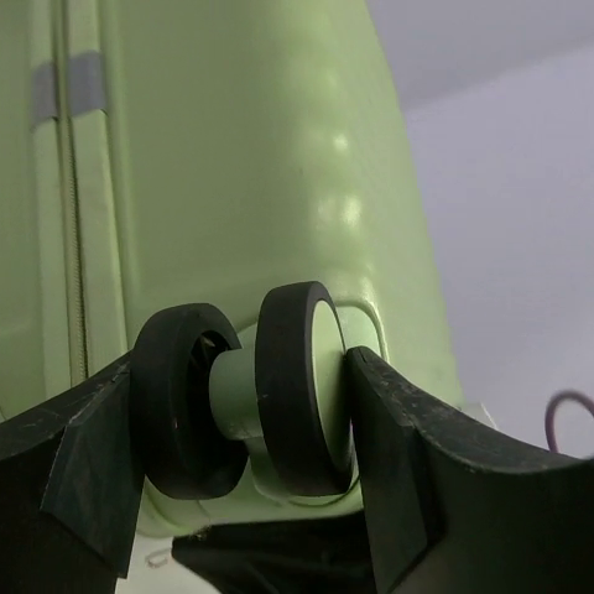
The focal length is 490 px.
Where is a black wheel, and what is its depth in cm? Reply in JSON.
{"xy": [187, 458], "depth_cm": 11.8}
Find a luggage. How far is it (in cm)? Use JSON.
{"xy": [151, 155], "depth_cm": 21.2}
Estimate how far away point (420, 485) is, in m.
0.081
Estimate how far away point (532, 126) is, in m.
0.765
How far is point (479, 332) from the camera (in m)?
0.743
